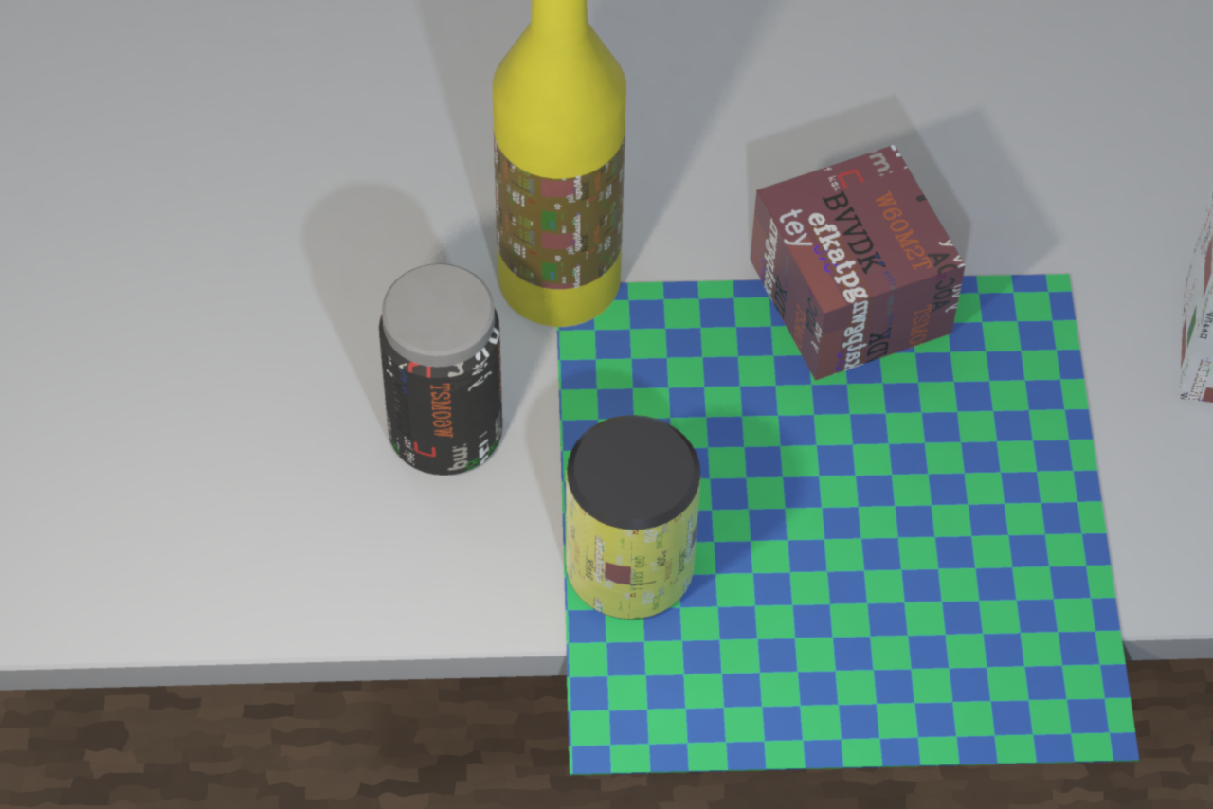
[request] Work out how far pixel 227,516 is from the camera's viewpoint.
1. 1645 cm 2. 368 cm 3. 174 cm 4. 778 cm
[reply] 3. 174 cm
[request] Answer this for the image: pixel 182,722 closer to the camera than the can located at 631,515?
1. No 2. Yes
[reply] 1. No
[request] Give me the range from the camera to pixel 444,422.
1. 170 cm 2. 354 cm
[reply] 1. 170 cm
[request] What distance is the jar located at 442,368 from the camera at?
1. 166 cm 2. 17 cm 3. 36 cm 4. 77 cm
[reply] 1. 166 cm
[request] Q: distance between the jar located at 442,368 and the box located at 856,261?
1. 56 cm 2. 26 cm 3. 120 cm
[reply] 2. 26 cm
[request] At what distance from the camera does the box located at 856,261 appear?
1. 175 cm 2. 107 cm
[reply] 1. 175 cm
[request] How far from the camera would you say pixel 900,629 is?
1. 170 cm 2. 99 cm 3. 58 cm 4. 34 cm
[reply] 1. 170 cm
